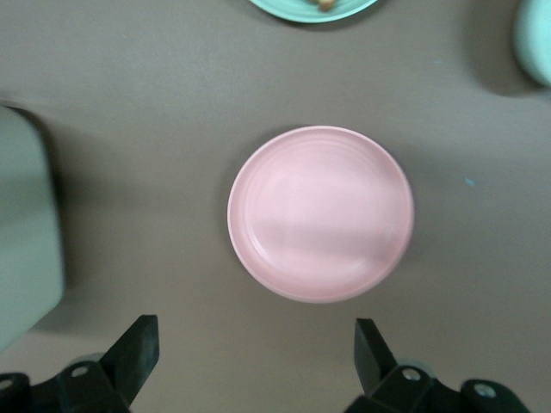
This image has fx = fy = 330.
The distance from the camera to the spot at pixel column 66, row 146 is 36.8 centimetres.
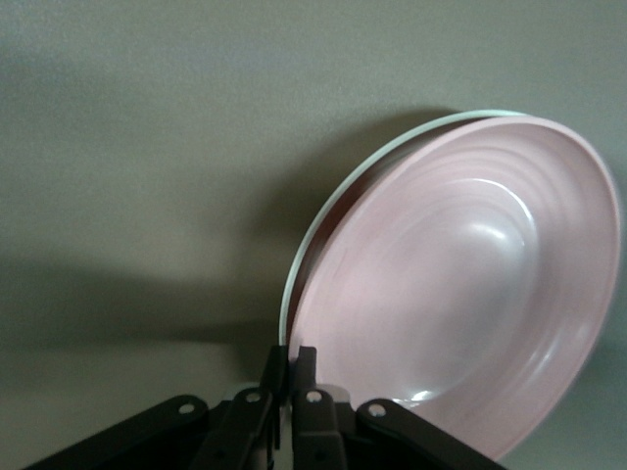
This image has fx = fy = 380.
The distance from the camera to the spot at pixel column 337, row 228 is 15.5 centimetres.
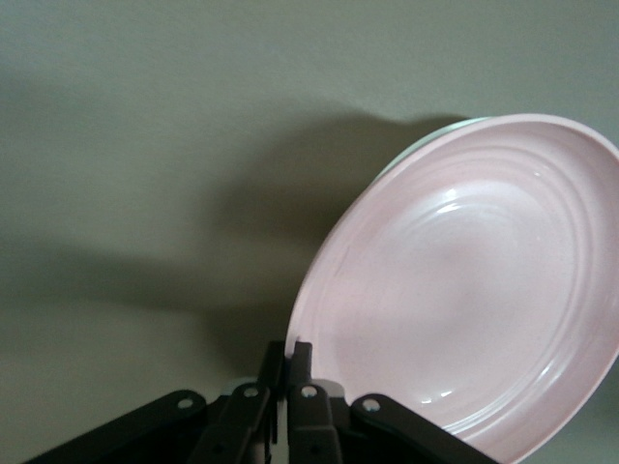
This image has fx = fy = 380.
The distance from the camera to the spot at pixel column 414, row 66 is 21.5 centimetres.
